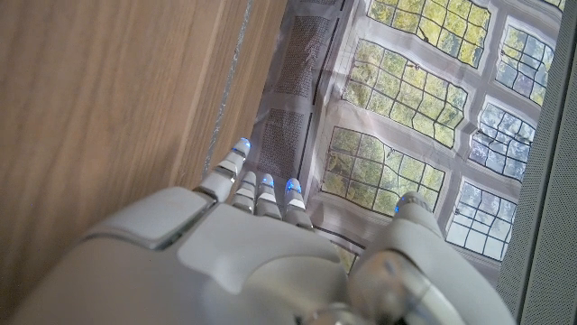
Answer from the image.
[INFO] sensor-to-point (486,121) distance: 57.7 centimeters
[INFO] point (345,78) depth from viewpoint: 50.9 centimeters
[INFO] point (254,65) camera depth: 41.2 centimeters
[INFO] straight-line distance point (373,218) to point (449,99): 37.2 centimeters
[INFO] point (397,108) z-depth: 52.6 centimeters
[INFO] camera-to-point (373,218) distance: 49.9 centimeters
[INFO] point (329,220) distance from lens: 53.8 centimeters
